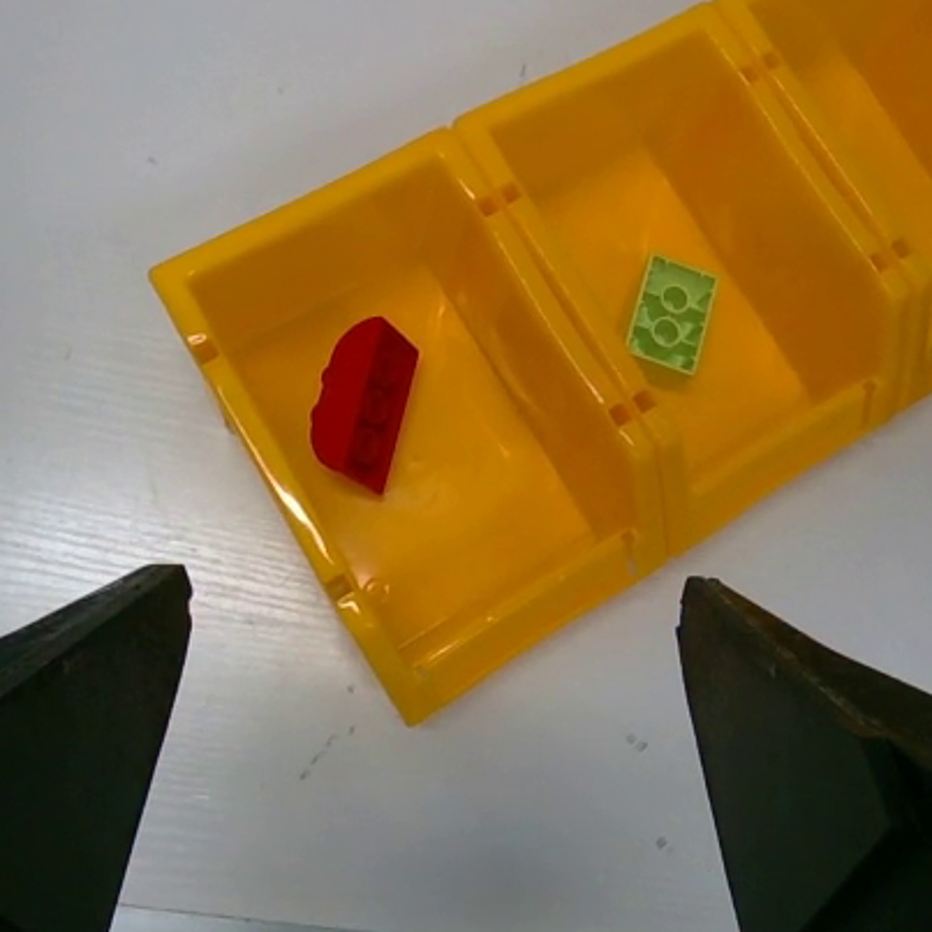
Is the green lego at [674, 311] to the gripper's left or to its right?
Right.
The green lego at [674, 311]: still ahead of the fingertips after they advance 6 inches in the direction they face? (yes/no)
Yes.
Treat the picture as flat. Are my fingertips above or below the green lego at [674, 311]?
Below.
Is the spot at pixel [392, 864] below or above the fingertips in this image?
Below.
